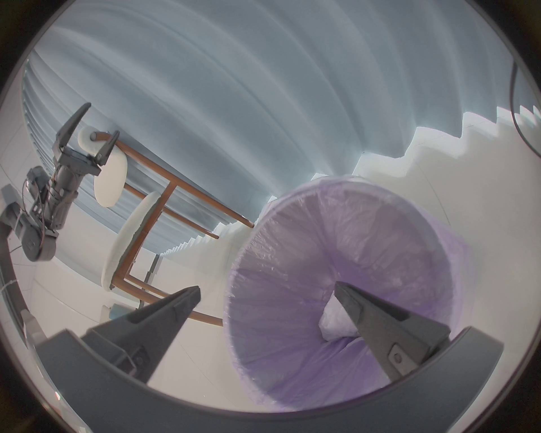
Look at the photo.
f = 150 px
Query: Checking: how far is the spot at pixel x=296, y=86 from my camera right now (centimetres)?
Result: About 22.5 centimetres.
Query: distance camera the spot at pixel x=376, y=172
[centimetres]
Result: About 35.2 centimetres.
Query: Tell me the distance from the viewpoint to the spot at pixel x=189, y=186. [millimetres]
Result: About 481 millimetres.
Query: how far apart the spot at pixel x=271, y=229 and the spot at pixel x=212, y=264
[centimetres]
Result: About 69.7 centimetres.
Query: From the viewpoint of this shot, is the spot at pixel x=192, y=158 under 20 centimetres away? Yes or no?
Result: No.
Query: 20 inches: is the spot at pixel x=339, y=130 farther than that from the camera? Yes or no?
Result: No.
